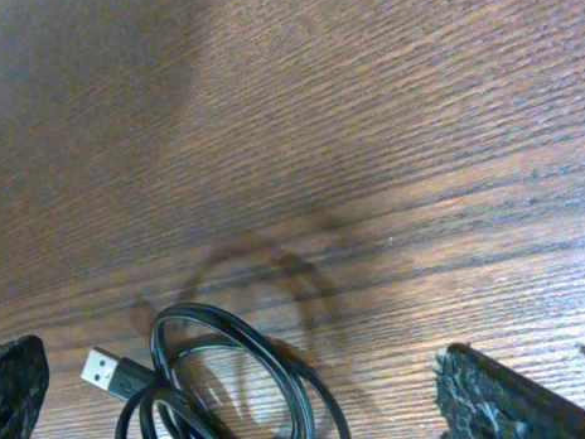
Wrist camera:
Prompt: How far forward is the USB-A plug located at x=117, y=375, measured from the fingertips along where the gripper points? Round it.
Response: Something like 0.04 meters.

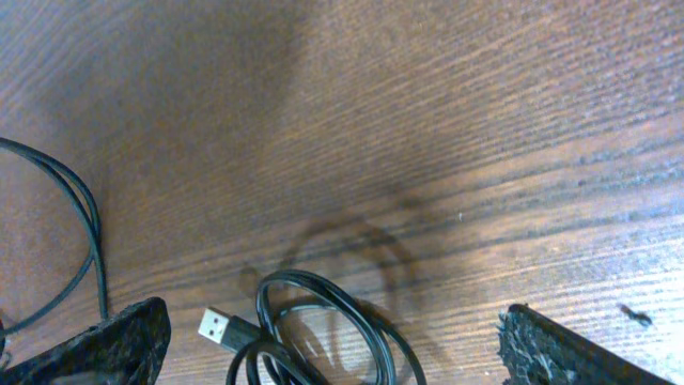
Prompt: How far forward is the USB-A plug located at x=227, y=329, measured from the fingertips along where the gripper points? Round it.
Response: Something like 0.05 meters.

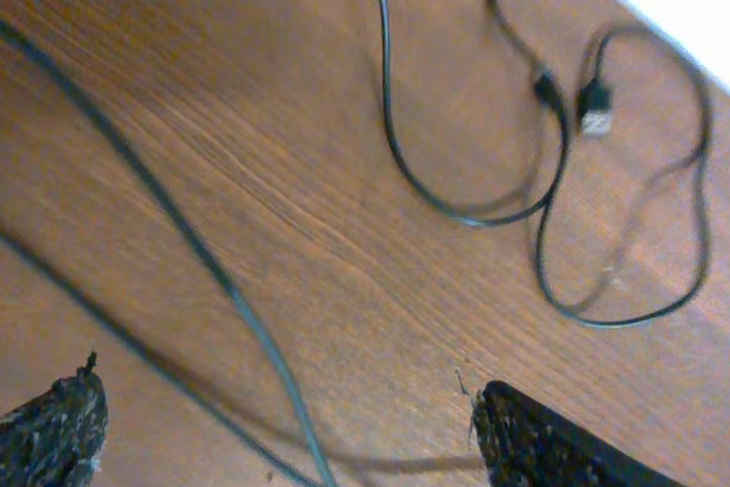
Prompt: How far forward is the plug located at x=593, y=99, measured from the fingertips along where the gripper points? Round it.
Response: Something like 0.19 meters.

